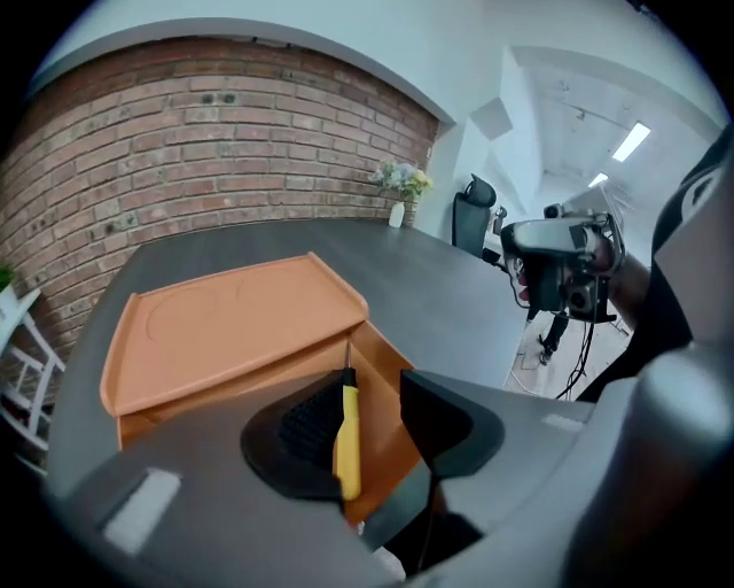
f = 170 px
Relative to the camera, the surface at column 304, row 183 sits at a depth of 57.7 cm.
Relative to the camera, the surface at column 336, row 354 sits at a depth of 19.1 cm.
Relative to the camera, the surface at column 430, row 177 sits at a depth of 91.1 cm.
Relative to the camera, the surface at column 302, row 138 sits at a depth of 47.2 cm.
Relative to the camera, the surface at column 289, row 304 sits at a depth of 16.3 cm.
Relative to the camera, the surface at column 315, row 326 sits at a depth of 14.9 cm.
